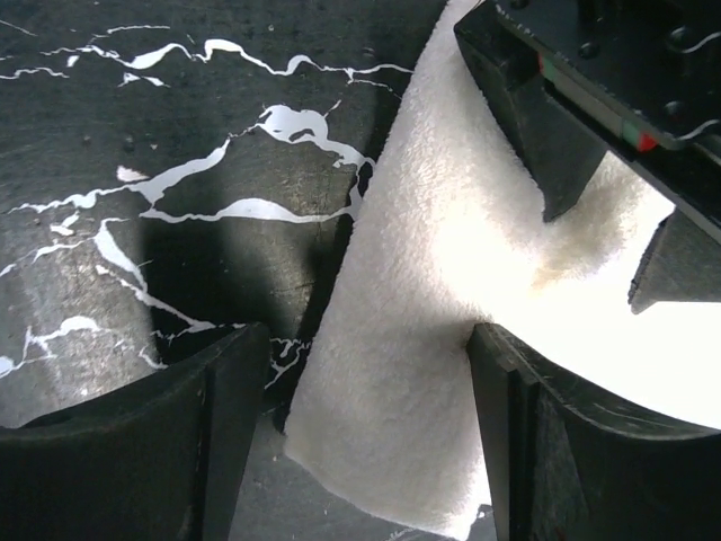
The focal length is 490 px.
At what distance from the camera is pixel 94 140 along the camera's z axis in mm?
139

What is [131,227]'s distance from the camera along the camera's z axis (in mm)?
144

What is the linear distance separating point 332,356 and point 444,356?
0.113ft

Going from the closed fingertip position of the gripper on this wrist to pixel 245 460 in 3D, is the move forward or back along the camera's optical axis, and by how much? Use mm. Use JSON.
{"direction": "back", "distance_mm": 24}

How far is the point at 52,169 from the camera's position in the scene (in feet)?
0.451

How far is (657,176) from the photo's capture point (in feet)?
0.275

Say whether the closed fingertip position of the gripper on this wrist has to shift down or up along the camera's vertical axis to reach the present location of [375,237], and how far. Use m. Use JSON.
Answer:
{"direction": "up", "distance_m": 0.029}

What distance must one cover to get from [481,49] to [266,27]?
0.216 feet

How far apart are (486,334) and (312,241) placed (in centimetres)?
6.3

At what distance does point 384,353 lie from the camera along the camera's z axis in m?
0.148

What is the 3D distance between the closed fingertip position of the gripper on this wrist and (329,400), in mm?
25

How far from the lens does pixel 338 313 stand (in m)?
0.150

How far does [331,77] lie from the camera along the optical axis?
15.3cm

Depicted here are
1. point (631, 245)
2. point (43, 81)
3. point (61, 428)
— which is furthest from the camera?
point (631, 245)

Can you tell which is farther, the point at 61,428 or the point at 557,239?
the point at 557,239

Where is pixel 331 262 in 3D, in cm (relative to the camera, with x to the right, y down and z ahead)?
(-0.9, -0.3, 16.2)

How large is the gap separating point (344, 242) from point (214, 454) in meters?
0.079

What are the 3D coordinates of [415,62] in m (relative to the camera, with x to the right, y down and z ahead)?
(0.018, -0.068, 0.160)

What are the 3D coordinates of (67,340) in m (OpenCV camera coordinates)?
(-0.083, 0.020, 0.144)

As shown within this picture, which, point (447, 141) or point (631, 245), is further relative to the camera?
point (631, 245)

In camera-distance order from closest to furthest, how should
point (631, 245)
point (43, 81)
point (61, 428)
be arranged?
point (61, 428)
point (43, 81)
point (631, 245)

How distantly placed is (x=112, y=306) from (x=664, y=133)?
0.144 metres

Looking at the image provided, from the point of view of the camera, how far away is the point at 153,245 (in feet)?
0.481

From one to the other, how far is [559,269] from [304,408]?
0.097 meters

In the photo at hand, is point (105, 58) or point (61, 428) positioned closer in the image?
point (61, 428)

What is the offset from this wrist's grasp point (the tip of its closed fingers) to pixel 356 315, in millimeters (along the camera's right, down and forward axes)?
(-4, -5, -1)

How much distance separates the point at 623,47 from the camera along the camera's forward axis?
0.082m
